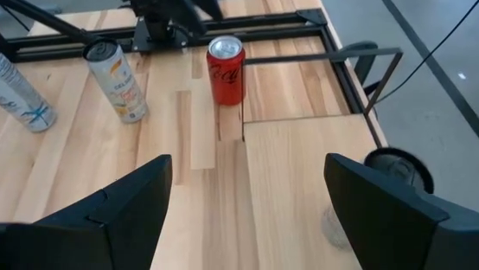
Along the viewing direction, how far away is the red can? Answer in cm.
approx. 45.6 cm
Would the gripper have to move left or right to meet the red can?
left
